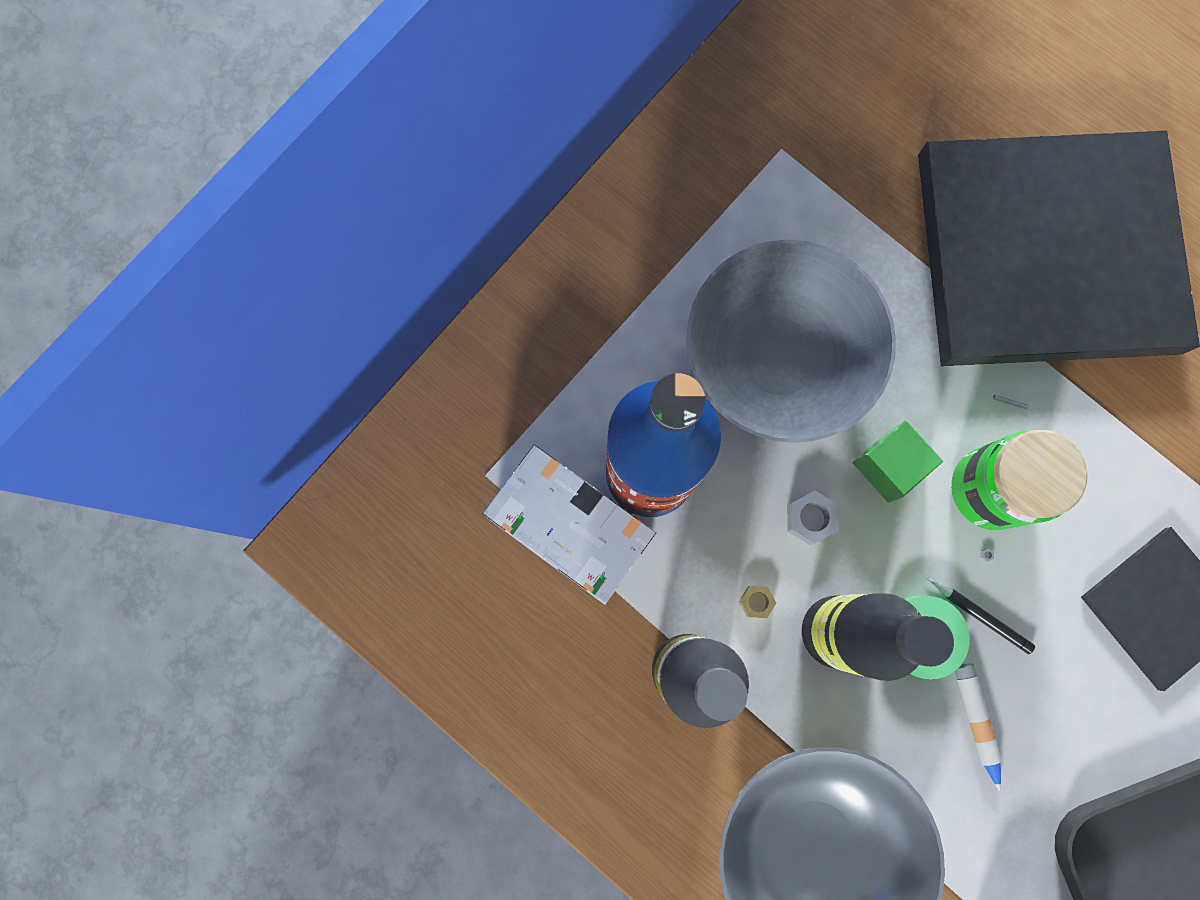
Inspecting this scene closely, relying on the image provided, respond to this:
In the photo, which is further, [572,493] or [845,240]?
[845,240]

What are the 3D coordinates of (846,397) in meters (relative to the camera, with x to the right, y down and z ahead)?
(0.208, -0.044, 0.826)

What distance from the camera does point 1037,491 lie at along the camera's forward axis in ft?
2.410

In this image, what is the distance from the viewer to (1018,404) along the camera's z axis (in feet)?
2.775

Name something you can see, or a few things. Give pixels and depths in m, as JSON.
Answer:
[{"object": "jar", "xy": [1019, 480], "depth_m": 0.736}, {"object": "tile", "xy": [1154, 607], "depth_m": 0.813}]

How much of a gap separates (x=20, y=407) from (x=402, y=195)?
300 millimetres

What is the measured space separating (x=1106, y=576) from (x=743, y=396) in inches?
13.37

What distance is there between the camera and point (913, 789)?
738mm

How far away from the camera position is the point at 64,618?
1591mm

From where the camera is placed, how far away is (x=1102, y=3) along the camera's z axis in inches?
35.91

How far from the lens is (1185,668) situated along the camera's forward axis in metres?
0.805

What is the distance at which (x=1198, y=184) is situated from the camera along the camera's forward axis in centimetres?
88.4

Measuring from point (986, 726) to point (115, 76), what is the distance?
1.751 meters

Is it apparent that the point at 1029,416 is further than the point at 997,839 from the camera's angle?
Yes

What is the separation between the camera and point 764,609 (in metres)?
0.815

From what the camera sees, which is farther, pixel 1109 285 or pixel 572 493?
pixel 1109 285

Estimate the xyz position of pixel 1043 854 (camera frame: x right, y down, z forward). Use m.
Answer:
(0.358, 0.327, 0.791)

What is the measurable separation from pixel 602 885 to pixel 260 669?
64.2 cm
